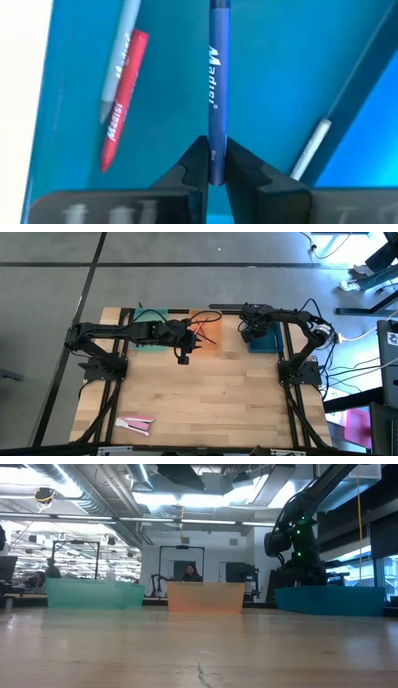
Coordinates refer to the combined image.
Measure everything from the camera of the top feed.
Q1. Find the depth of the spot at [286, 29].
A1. 12.3 centimetres from the camera.

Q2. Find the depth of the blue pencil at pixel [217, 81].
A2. 8.2 centimetres from the camera.

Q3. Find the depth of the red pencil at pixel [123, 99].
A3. 11.6 centimetres from the camera.

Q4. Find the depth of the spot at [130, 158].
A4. 13.7 centimetres from the camera.

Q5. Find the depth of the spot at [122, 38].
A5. 10.3 centimetres from the camera.

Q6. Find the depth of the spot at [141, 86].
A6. 12.0 centimetres from the camera.

